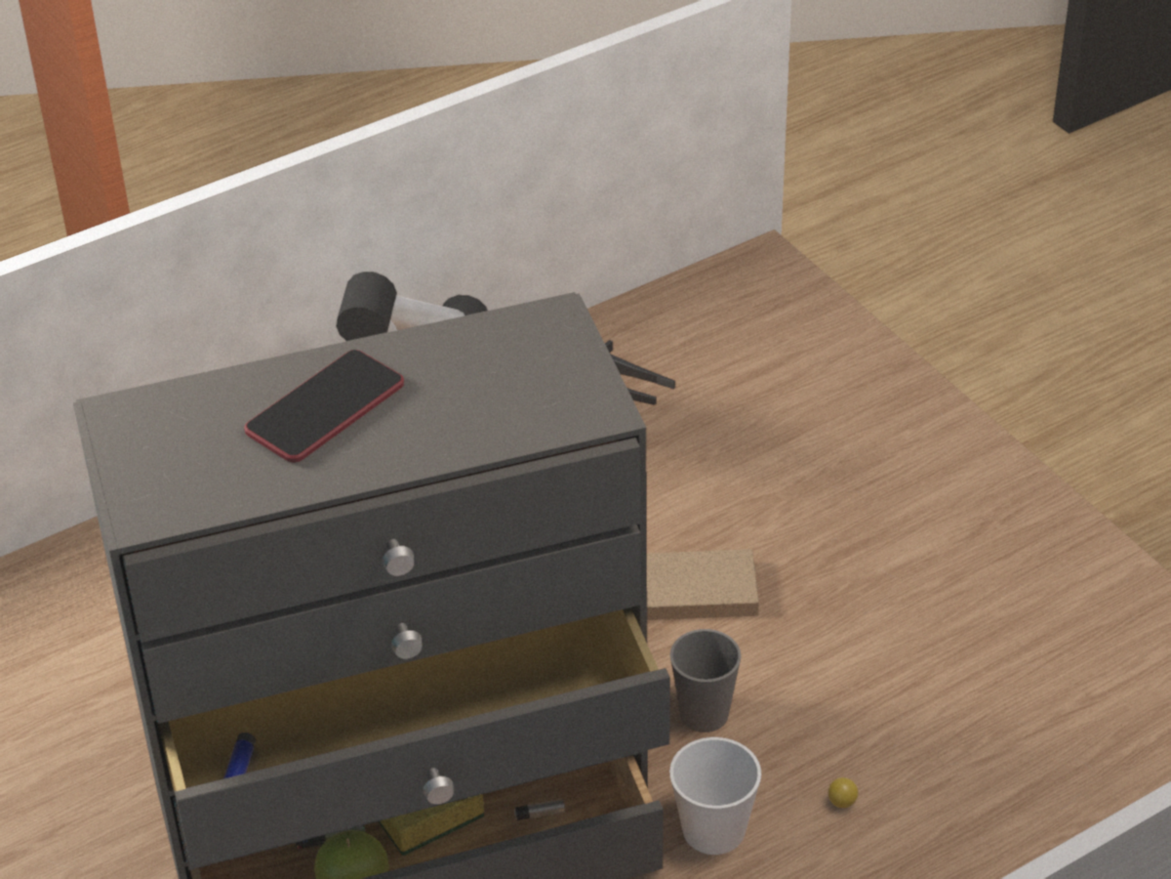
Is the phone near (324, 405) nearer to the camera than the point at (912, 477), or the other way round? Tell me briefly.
The phone near (324, 405) is the nearer one.
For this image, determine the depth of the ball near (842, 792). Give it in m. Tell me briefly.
About 2.5 m from the camera.
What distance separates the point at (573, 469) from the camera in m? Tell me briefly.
The depth is 2.1 m.
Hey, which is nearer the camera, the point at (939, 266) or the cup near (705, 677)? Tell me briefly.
Pretty sure it's the cup near (705, 677).
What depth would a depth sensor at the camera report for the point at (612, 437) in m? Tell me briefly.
Its depth is about 2.1 m.
